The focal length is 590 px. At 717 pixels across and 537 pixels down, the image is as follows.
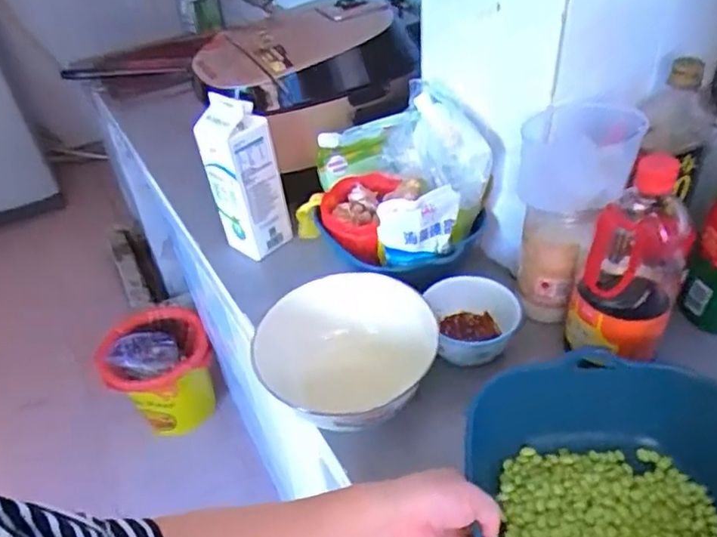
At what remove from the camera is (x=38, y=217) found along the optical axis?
202.1cm

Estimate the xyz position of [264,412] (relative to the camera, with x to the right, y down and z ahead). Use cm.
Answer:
(-17.9, 27.4, 111.9)

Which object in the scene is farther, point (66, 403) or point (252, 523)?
point (66, 403)

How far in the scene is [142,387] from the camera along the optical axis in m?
1.333

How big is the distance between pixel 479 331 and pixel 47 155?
2.251 metres

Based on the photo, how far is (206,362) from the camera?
1.377 m

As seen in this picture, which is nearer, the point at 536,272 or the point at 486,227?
the point at 536,272

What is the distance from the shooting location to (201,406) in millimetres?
1444

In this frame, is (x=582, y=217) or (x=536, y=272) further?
(x=536, y=272)

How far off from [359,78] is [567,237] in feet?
1.355

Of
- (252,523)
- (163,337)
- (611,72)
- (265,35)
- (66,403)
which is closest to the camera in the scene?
(252,523)

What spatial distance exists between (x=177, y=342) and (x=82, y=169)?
1.293m

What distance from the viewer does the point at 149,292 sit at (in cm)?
177.0

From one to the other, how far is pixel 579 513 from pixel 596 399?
10.6 centimetres

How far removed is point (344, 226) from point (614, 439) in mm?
396

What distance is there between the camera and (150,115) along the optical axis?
130.0 cm

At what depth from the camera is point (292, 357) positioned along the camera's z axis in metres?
0.719

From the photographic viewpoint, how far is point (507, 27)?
65.1cm

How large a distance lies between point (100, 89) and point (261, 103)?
71.4 centimetres

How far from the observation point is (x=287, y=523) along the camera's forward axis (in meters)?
0.409

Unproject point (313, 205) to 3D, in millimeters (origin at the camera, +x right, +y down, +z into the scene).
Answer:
(-63, -86, 820)

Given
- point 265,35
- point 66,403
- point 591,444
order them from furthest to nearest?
point 66,403
point 265,35
point 591,444

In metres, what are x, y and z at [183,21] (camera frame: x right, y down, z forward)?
(-0.508, -0.718, 1.758)
